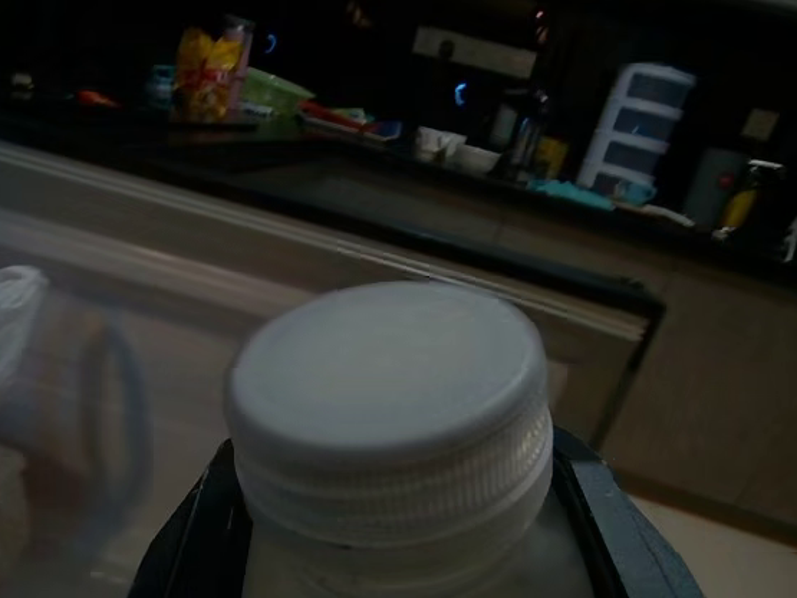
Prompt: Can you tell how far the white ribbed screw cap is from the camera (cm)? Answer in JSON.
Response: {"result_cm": 6.3}

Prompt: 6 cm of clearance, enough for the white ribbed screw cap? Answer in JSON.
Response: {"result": true}

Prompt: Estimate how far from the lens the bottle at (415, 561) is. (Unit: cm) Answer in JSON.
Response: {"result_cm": 6.3}

